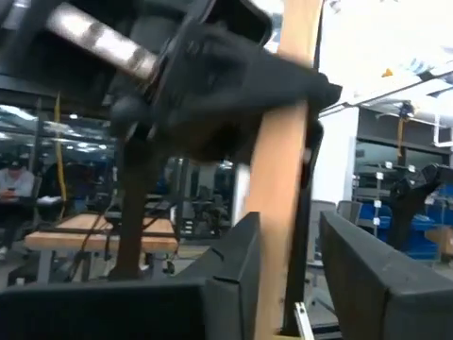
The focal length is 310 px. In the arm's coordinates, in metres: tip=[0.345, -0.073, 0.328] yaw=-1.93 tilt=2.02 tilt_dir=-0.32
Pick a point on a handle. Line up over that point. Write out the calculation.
Handle: pixel (275, 282)
Where the gripper would land: (292, 270)
Error right in the image ≈ -0.006 m
Error up in the image ≈ 0.001 m
Image right, in the arm's axes = (cos(yaw), sin(yaw)) = (cos(-1.93), sin(-1.93)) = (-0.352, -0.936)
Image up, in the arm's axes = (-sin(yaw), cos(yaw)) = (0.936, -0.352)
Move = error right × image right + error up × image up = -0.006 × (-0.352, -0.936) + 0.001 × (0.936, -0.352) = (0.003, 0.005) m
Goal = tip + move = (0.345, -0.073) + (0.003, 0.005) = (0.348, -0.068) m
Distance to move = √(0.003² + 0.005²) = 0.006 m
Lined up to begin with (within 0.02 m)? 0.006 < 0.02, so yes
